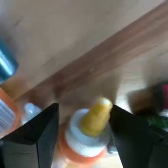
### Tell me the distance from the viewpoint to the orange bottle @ (83, 133). Give it in inches.
3.8

### How much do I need to move up or down, in my own frame, to center the gripper on the orange bottle @ (83, 133) (inches)? Count up as positive.
-0.2

